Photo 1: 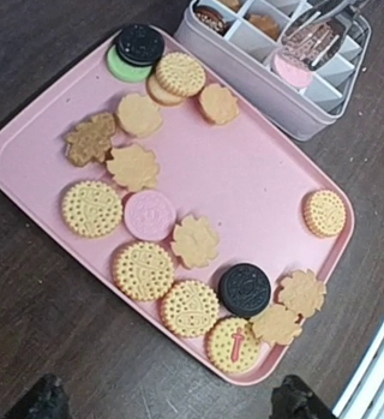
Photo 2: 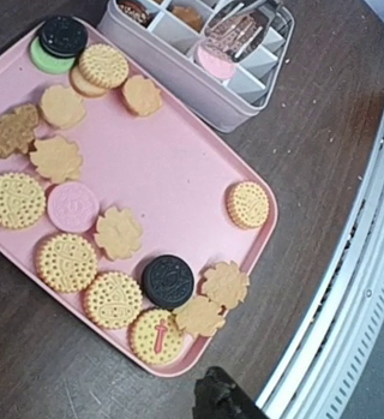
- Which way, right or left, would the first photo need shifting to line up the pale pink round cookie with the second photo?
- Left.
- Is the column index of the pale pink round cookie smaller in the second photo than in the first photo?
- Yes.
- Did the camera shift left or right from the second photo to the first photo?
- Left.
